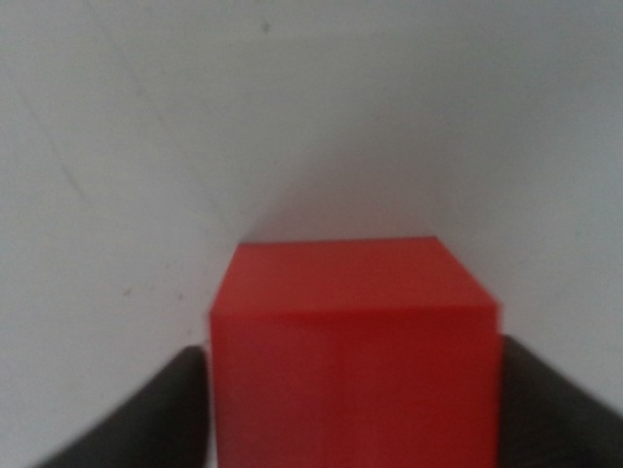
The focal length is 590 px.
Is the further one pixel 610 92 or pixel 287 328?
pixel 610 92

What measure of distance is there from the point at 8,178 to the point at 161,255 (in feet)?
0.129

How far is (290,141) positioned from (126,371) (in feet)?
0.240

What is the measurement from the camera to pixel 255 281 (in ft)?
0.389

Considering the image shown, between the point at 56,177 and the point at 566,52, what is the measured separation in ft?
0.406

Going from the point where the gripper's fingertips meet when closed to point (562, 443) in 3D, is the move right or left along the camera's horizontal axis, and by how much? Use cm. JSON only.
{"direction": "right", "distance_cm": 2.6}

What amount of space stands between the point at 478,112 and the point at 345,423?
7.9cm

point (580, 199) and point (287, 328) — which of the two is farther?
point (580, 199)

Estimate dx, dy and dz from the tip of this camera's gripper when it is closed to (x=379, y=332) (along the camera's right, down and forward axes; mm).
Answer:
(3, -12, -18)

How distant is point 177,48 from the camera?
5.37 inches

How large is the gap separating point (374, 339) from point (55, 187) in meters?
0.089

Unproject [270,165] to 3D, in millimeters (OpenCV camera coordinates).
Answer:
(-10, -16, 142)

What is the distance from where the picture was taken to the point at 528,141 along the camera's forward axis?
140 mm

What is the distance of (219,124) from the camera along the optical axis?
140 mm

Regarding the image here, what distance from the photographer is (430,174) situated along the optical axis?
14.2cm

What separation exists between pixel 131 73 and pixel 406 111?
6.4cm

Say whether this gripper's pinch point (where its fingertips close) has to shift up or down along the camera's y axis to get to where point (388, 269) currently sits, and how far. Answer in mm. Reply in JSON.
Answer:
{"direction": "up", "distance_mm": 22}

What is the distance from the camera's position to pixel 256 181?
0.468ft

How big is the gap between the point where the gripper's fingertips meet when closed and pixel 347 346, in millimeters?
21

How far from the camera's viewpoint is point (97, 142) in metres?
0.141

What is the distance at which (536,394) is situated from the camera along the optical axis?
0.090 metres

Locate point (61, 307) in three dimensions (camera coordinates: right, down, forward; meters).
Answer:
(-0.062, 0.018, 0.150)

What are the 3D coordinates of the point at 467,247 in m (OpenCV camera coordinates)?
(0.039, 0.003, 0.146)

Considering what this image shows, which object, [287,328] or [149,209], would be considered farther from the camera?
[149,209]

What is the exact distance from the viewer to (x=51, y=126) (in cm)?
14.0
